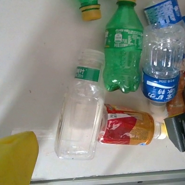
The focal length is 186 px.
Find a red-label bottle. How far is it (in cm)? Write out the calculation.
Position in the image: (126, 127)
Edges: (125, 144), (131, 110)
Apparent size = √((131 - 125)² + (144 - 110)²) = 35 px
Physical size ≈ 5.4 cm
Distance from the camera = focal length · physical size / apparent size = 186 · 5.4 / 35 = 28.7 cm
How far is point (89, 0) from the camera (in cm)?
26.9
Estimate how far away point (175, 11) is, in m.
0.303
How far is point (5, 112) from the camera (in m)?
0.280
